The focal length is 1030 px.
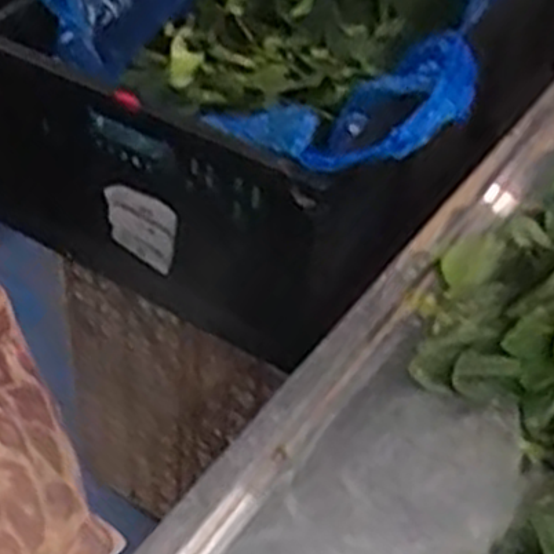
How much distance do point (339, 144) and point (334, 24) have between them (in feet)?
1.133

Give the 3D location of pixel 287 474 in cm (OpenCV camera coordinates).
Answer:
(0.5, 10.9, 56.5)

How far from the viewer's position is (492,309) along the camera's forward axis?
59.6 centimetres

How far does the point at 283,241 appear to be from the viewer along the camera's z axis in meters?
0.837

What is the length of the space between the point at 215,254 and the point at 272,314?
73 mm

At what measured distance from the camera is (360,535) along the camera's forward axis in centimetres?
54.4

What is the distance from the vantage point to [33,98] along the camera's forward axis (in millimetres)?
968

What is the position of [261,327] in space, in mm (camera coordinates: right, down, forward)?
(-15, 45, 919)

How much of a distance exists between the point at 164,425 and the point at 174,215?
0.465m

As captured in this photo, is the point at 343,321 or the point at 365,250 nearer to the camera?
the point at 343,321

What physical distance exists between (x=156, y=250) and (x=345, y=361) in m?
0.380

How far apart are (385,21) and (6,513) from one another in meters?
0.912

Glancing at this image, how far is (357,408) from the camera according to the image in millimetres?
604

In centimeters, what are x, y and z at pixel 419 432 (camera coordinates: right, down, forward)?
(8.1, 8.9, 59.8)

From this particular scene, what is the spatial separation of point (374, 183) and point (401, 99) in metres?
0.071

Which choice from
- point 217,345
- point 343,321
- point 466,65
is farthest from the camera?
point 217,345

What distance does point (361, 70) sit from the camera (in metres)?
1.125

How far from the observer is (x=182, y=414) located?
1297mm

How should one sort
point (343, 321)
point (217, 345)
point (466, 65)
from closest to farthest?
1. point (343, 321)
2. point (466, 65)
3. point (217, 345)

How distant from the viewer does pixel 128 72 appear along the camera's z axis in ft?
3.330

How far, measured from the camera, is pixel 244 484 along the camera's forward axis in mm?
548
